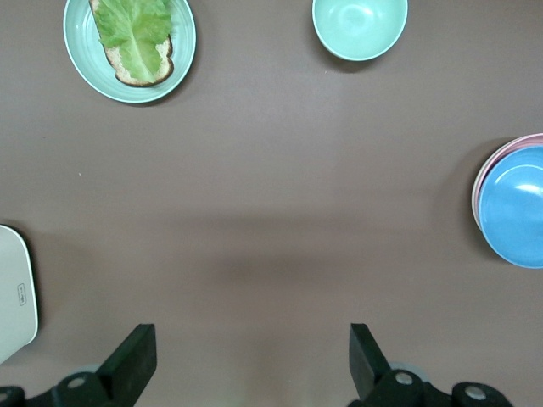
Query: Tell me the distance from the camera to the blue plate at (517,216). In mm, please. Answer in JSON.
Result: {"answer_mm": 554}
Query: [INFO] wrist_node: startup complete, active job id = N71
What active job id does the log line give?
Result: The active job id is N71.
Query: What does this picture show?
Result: A robot gripper is over a grey-brown surface with a slice of bread and lettuce on a mint green plate, a mint green bowl, a blue dish stacked on pink, and part of a white rounded object.
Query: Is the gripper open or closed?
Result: The gripper is open.
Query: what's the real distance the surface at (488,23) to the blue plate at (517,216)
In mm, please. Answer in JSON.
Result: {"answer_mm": 317}
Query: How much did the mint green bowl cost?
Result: Can't tell from the photo.
